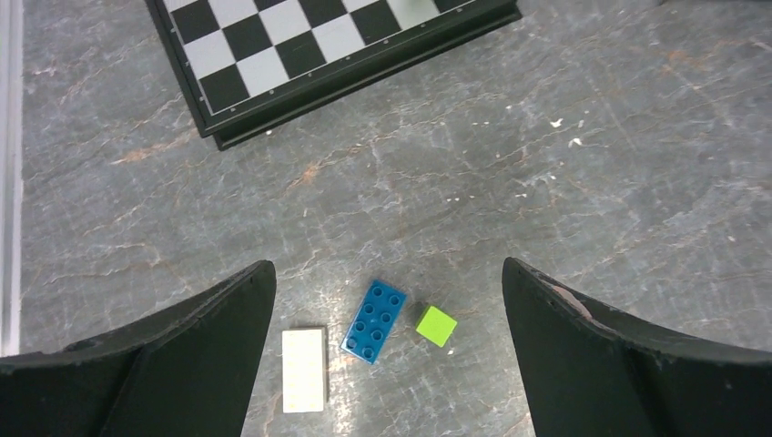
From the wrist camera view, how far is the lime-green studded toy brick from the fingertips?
approx. 181 millimetres
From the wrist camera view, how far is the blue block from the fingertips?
approx. 188 millimetres
